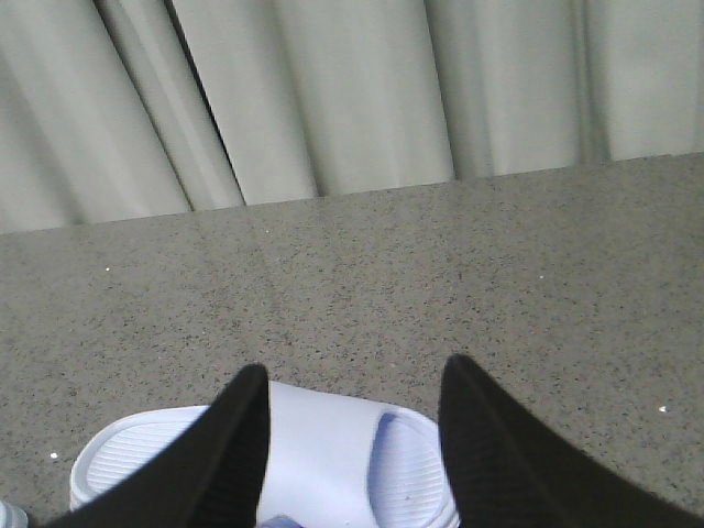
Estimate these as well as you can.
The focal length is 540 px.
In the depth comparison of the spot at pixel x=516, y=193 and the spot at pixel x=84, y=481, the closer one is the spot at pixel x=84, y=481.
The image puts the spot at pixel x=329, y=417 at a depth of 30.7 centimetres.
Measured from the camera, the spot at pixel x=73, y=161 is 71.3 centimetres away.
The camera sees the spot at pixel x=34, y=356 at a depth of 49.3 centimetres.
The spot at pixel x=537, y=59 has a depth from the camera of 54.8 centimetres.
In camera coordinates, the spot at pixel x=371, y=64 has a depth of 57.7 centimetres.
